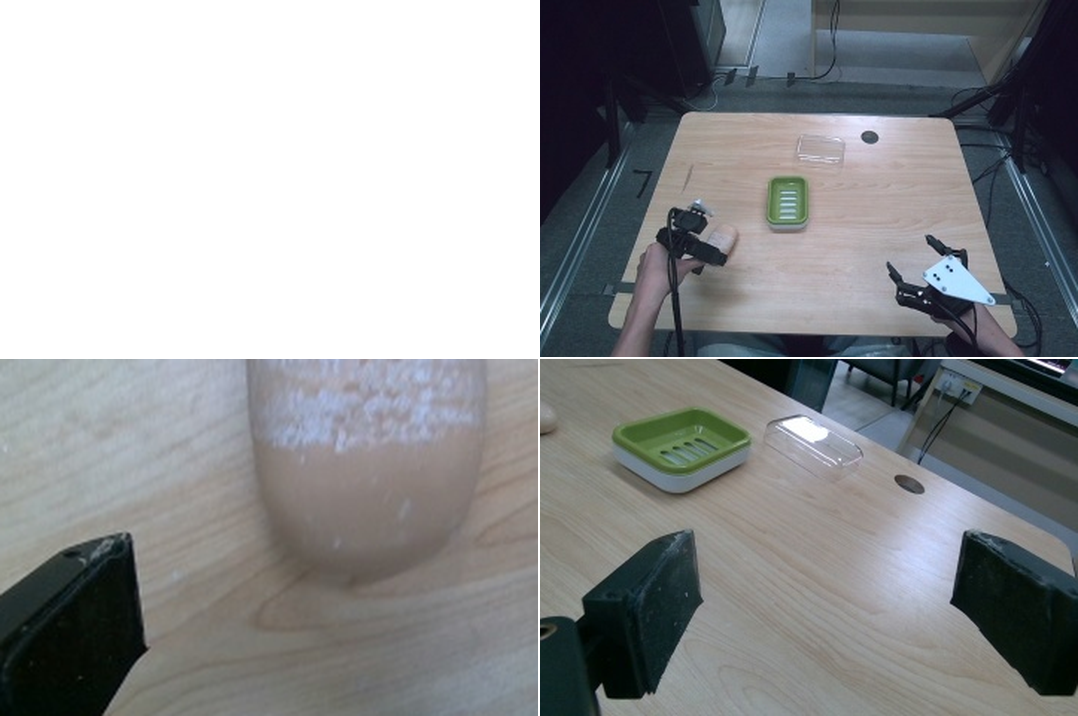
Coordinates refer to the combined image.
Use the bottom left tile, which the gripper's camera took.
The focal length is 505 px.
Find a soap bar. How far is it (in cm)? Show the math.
Position in the image: (367, 417)
Endpoints: (251, 422), (483, 422)
Apparent span = 483 - 251 = 232 px
True span ≈ 5.4 cm
Distance from the camera = focal length × true span / apparent span = 505 × 5.4 / 232 = 11.8 cm
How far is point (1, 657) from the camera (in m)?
0.058
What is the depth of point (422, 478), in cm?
11.5
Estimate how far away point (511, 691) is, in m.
0.147
